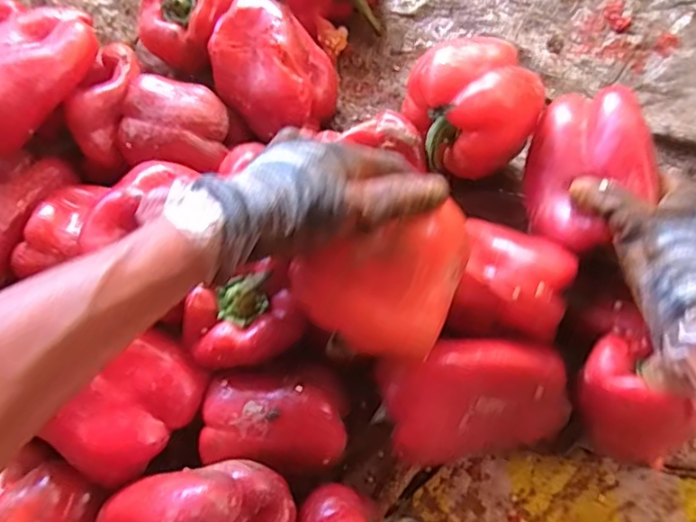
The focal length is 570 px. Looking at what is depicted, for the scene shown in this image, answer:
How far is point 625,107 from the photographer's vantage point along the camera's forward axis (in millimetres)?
396

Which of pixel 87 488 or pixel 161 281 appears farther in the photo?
pixel 87 488

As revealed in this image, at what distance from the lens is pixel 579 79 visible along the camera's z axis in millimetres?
509

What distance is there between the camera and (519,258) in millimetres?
376

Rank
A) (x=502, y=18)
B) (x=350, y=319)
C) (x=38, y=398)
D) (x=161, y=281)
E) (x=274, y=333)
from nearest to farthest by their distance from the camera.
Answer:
1. (x=38, y=398)
2. (x=161, y=281)
3. (x=350, y=319)
4. (x=274, y=333)
5. (x=502, y=18)

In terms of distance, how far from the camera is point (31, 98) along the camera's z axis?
433mm

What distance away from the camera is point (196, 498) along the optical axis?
33.3 cm

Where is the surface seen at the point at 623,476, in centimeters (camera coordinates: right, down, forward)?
(19.8, 15.4, 41.0)

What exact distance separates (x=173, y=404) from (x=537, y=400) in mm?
236

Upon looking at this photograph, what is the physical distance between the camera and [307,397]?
377mm

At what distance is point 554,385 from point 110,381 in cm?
28.3

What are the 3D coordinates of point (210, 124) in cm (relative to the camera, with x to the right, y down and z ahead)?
(-10.9, -10.9, 45.8)

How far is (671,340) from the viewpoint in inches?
12.09

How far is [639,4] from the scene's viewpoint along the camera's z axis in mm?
531

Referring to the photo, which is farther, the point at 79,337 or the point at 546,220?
the point at 546,220

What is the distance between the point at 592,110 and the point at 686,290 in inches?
6.18

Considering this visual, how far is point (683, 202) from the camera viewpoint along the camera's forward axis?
357 millimetres

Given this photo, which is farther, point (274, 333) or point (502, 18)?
point (502, 18)

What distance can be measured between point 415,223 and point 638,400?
175 mm

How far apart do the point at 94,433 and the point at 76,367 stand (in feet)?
0.472

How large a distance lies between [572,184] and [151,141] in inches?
12.55

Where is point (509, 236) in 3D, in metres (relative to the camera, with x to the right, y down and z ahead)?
(0.111, -0.017, 0.388)

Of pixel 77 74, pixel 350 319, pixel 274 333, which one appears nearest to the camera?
pixel 350 319
